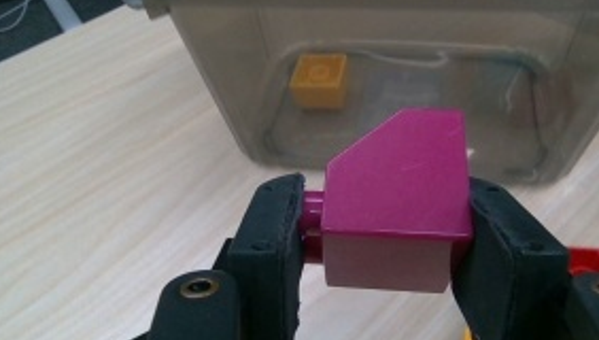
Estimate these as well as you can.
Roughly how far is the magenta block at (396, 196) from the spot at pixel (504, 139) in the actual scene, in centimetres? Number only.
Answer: 15.7
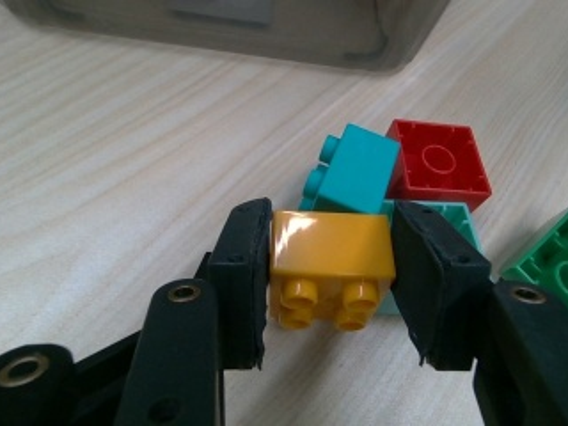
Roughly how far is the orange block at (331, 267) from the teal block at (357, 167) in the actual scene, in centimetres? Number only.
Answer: 3.1
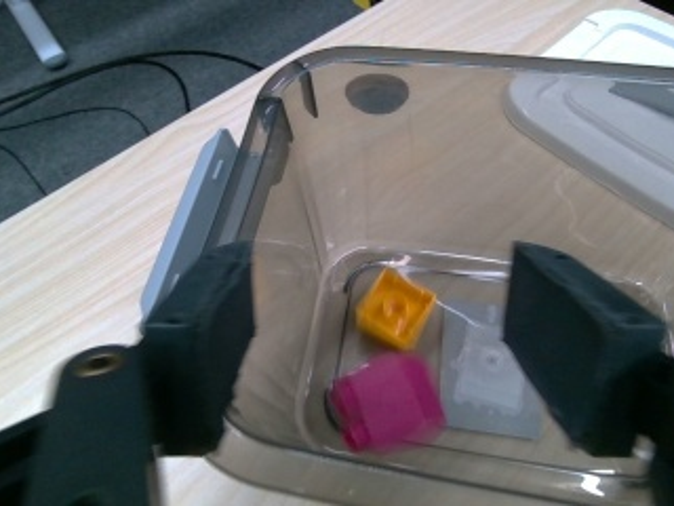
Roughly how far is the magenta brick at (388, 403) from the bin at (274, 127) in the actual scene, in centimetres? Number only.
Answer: 13.2
